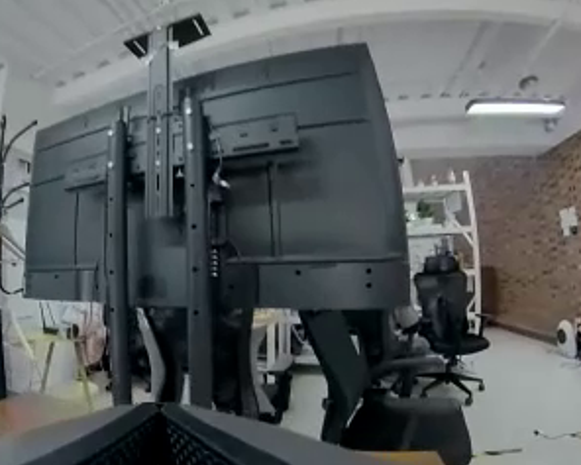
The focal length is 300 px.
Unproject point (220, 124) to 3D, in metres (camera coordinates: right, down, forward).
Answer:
(-0.150, -0.258, 0.682)

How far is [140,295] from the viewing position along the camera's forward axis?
0.66 m

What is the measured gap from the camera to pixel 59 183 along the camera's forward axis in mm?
789

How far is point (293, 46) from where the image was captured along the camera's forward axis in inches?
96.57

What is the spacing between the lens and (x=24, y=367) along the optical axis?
4.568 ft

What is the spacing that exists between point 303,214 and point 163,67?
0.53 m

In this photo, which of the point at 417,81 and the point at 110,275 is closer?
the point at 110,275

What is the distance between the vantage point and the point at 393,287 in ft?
2.17

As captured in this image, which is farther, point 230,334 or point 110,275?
point 230,334

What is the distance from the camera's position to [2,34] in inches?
51.69

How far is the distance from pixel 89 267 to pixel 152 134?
0.43 meters

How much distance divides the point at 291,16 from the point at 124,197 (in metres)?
2.04

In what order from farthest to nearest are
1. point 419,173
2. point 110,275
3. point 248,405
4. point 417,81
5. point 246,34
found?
1. point 419,173
2. point 417,81
3. point 246,34
4. point 248,405
5. point 110,275

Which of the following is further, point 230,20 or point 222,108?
point 230,20

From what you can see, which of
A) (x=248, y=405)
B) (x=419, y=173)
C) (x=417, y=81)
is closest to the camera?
(x=248, y=405)

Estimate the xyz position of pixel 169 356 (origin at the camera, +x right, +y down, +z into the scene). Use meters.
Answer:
(-0.500, 0.548, 1.152)

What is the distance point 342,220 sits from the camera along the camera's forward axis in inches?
27.78

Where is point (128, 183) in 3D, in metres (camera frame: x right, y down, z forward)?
(-0.403, -0.139, 0.684)

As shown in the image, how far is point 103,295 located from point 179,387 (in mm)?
649

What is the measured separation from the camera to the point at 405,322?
2069mm

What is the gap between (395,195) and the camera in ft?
2.36

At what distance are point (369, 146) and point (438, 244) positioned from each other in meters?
2.97

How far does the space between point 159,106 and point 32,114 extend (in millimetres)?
2247
